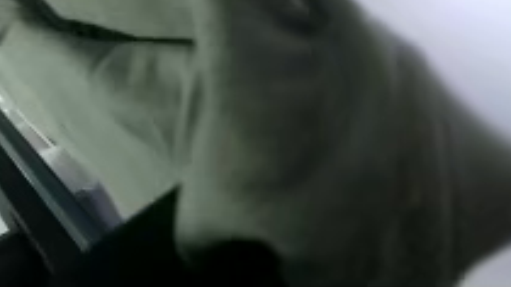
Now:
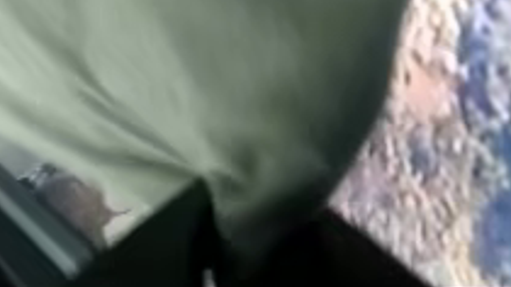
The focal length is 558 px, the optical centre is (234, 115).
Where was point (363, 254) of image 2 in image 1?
on the gripper
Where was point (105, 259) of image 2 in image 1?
on the gripper
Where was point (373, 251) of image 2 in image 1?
on the gripper
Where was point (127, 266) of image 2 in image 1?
on the gripper
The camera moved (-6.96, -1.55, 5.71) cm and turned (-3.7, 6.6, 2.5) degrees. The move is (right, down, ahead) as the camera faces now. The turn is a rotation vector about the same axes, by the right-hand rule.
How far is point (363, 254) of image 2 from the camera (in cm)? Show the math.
In image 1: it moves with the camera, so can't triangulate
Depth ~ 13.6 cm
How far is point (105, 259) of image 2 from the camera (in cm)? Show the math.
In image 1: it moves with the camera, so can't triangulate
Depth ~ 13.2 cm
